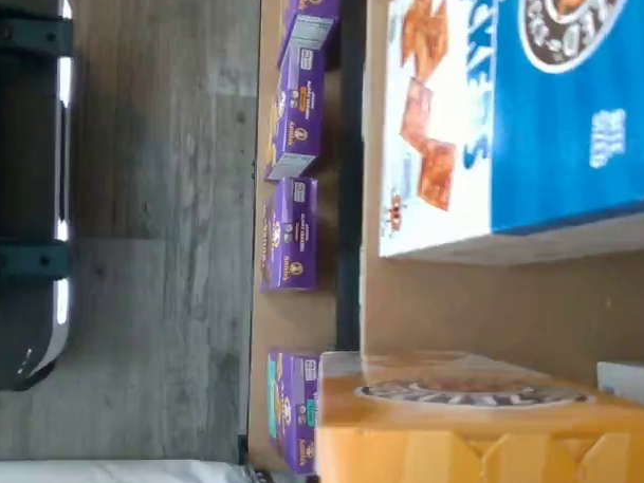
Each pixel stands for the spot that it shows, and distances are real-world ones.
d(the spot at pixel x=130, y=133, the spot at pixel x=531, y=77):
93.0 cm
d(the spot at pixel x=152, y=24, the spot at pixel x=233, y=78):
15.4 cm
d(the spot at pixel x=345, y=332, the spot at pixel x=208, y=295):
69.0 cm
camera-to-spot at pixel x=531, y=77 distance:
19.8 cm
